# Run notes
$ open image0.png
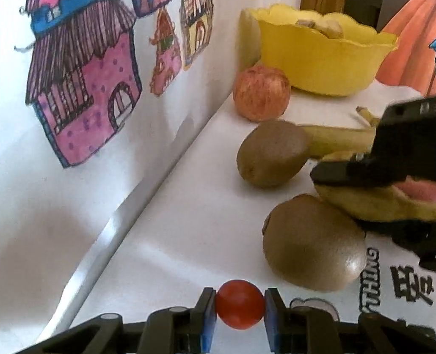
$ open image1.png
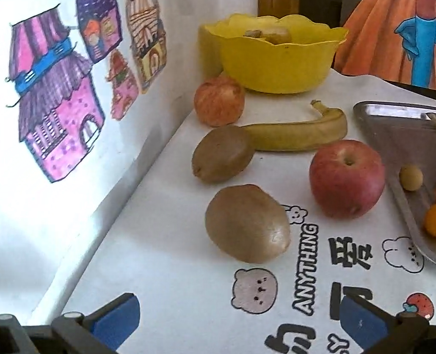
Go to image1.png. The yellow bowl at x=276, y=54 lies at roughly 379 millimeters from the camera.
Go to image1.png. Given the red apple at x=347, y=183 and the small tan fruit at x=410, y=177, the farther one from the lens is the small tan fruit.
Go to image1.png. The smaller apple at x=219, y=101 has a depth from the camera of 357 millimeters.
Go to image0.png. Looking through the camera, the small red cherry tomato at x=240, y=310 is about 126 millimeters away.
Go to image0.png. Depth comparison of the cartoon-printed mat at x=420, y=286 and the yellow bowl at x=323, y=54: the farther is the yellow bowl.
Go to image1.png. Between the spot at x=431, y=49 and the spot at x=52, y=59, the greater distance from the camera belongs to the spot at x=431, y=49.
